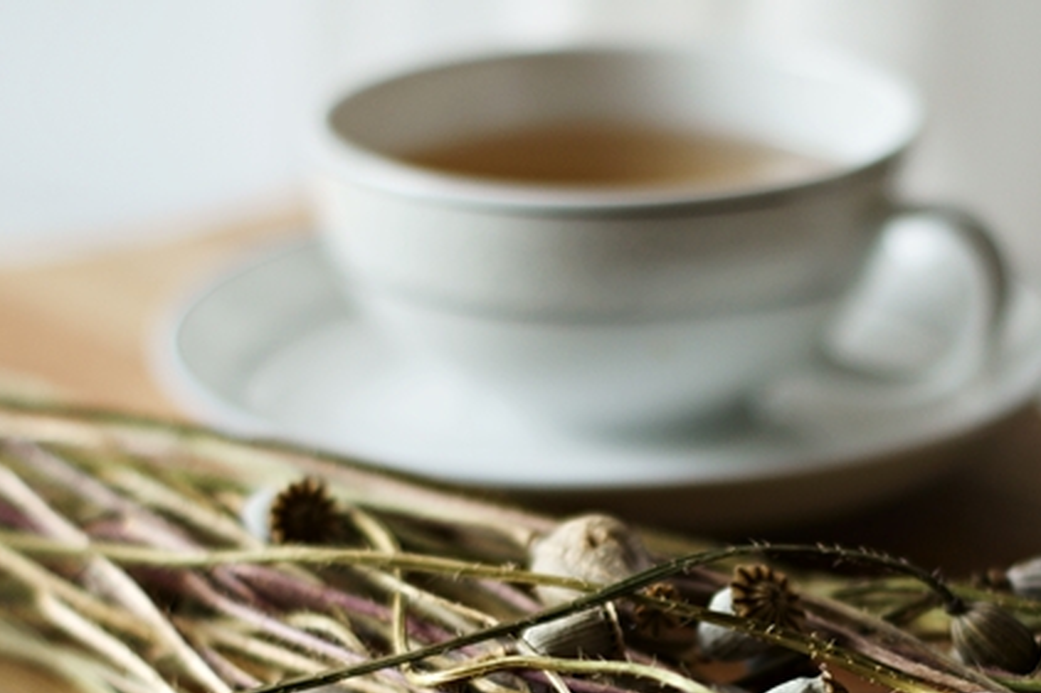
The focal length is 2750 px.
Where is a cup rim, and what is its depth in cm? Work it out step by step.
Pixel: (610, 200)
Endpoints: (314, 156), (921, 112)
Size in pixels = sqrt((921 - 314)^2 + (156 - 112)^2) = 609 px
True size ≈ 9.7 cm
Distance from the camera = focal length * true size / size in pixels = 2750 * 9.7 / 609 = 43.8 cm
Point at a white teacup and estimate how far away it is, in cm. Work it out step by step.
Pixel: (617, 218)
Endpoints: (321, 233), (968, 218)
Size in pixels = sqrt((968 - 321)^2 + (233 - 218)^2) = 647 px
True size ≈ 10.5 cm
Distance from the camera = focal length * true size / size in pixels = 2750 * 10.5 / 647 = 44.6 cm
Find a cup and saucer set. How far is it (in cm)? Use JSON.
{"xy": [622, 294], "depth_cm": 43.2}
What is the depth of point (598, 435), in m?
0.461
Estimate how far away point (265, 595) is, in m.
0.379
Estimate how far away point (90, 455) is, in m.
0.401
